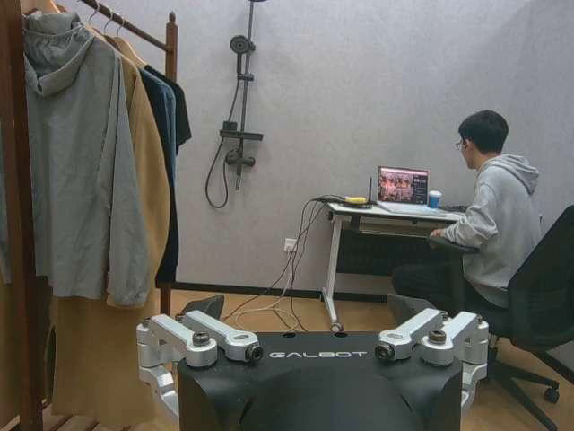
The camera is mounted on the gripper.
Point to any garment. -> (180,108)
